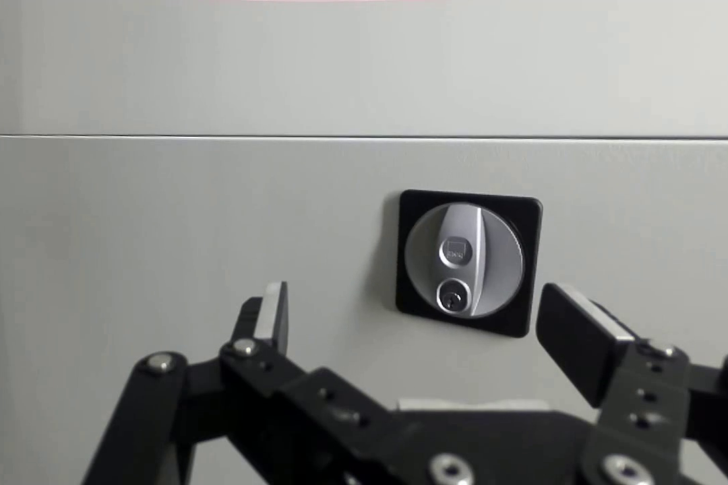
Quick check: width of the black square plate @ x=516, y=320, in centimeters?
8.7 cm
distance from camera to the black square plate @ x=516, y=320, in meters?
0.287 m
